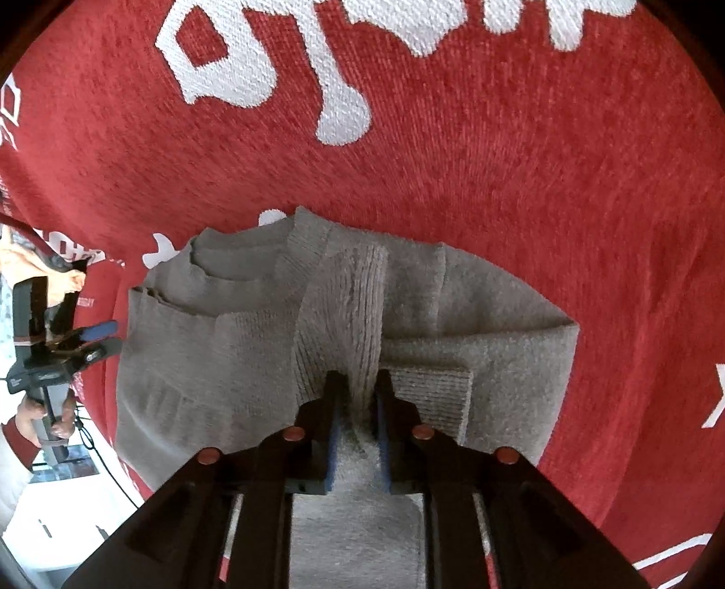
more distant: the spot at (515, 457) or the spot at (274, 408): spot at (274, 408)
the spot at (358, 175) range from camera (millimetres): 147
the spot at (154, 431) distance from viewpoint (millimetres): 191
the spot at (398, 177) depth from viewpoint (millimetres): 143
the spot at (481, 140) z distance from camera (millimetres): 104
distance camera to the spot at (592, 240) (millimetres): 129
